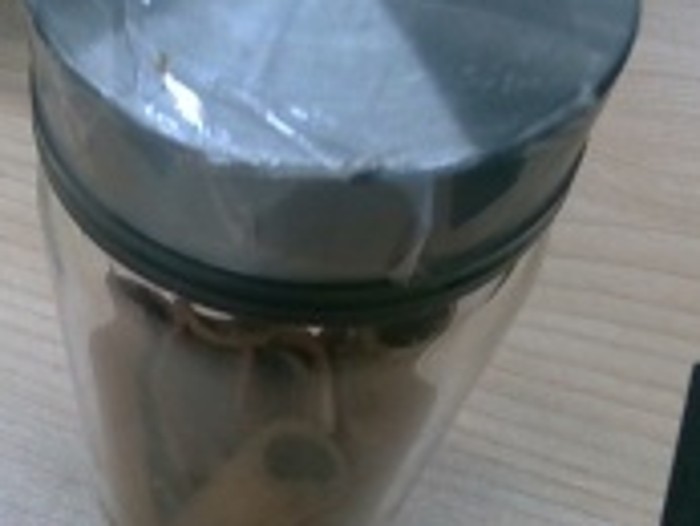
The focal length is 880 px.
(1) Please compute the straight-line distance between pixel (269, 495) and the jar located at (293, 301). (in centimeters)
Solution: 4.0 centimeters
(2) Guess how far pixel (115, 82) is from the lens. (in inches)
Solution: 2.5 inches
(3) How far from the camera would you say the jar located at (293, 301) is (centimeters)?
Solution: 7.2 centimeters
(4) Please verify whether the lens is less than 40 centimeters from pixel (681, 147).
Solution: Yes
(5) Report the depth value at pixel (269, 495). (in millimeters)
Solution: 103 millimeters
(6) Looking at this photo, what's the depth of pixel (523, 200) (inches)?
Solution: 2.8 inches
